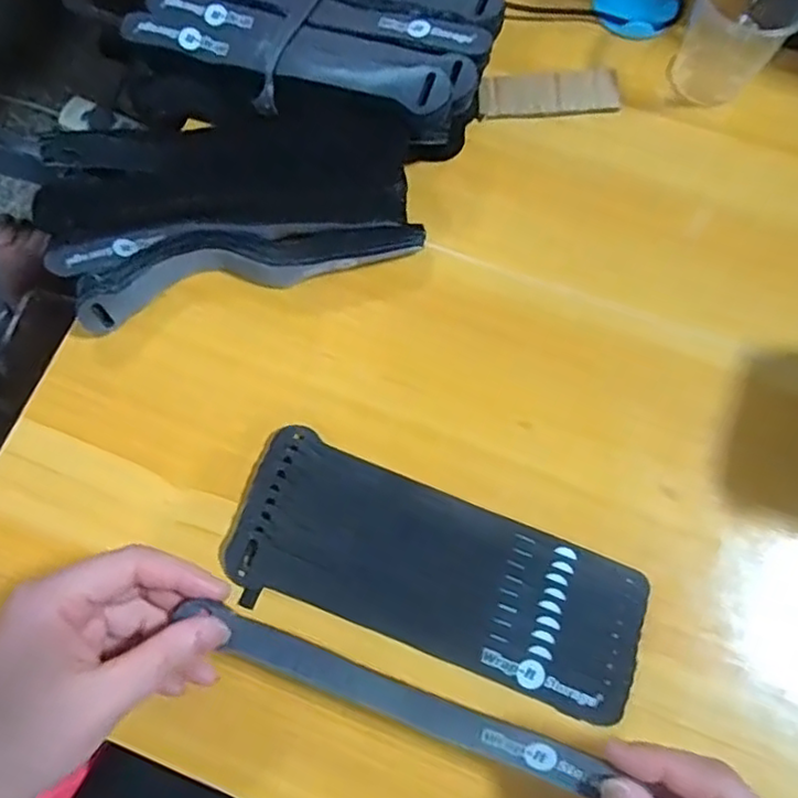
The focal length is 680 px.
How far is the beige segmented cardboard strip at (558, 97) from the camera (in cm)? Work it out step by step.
Edges: (478, 99), (619, 89)
Real size ≈ 8.9 cm
Size in pixels = √((619 - 478)² + (99 - 89)²) = 141 px
Distance = focal length × real size / size in pixels = 680 × 8.9 / 141 = 42.9 cm
